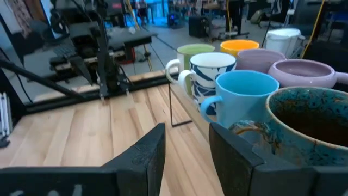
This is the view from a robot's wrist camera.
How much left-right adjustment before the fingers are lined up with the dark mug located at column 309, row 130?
Right by 6.2 inches
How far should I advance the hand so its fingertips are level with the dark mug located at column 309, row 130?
~3.7 inches
